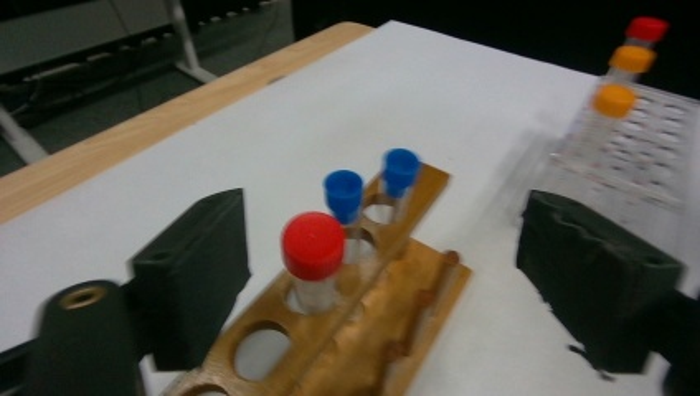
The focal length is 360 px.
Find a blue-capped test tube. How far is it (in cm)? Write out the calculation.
Position in the image: (402, 162)
Edge pixels: (383, 182), (411, 187)
Size in the image = sqrt((411 - 383)^2 + (187 - 182)^2) = 28 px
Real size: about 1.3 cm
Depth = focal length * real size / size in the image = 360 * 1.3 / 28 = 16.7 cm
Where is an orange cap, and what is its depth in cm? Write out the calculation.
Position in the image: (613, 99)
Edge pixels: (608, 116), (618, 85)
Size in the image = sqrt((618 - 608)^2 + (116 - 85)^2) = 33 px
Real size: about 1.9 cm
Depth = focal length * real size / size in the image = 360 * 1.9 / 33 = 20.7 cm
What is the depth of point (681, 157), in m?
0.250
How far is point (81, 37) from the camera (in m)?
1.389
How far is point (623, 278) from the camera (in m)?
0.061
